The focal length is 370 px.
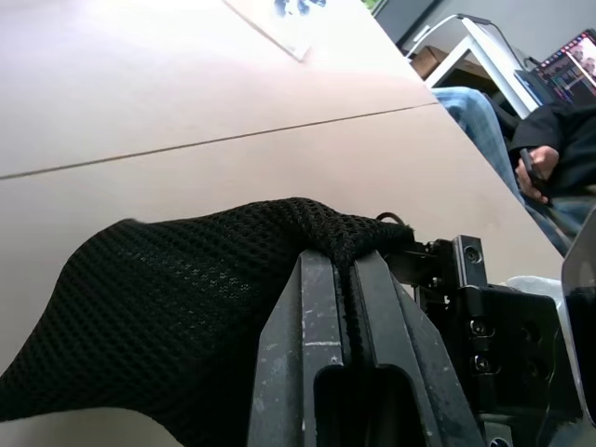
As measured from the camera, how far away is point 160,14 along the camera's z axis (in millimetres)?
322

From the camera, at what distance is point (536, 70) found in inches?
52.19

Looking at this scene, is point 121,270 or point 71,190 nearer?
point 121,270

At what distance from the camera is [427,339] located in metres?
0.062

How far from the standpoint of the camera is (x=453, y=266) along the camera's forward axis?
122mm

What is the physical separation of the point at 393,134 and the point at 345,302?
40.3 cm

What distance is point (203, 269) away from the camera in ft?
0.316

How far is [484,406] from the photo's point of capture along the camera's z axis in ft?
0.373

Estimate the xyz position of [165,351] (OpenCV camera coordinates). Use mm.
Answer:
(-31, 30, 85)

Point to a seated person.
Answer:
(548, 150)

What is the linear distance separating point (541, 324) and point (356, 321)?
7.5 centimetres

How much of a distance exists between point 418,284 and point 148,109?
0.222 meters

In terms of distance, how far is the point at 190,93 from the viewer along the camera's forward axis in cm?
28.9

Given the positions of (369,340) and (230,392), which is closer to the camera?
(369,340)

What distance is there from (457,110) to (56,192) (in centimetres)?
65.0

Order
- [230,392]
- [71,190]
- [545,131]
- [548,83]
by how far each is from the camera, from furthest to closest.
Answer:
[548,83] → [545,131] → [71,190] → [230,392]

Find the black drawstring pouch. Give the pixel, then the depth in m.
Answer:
(185, 308), 0.089 m

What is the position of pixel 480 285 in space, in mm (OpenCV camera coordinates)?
(56, 19, 113)

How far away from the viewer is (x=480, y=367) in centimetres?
11.2
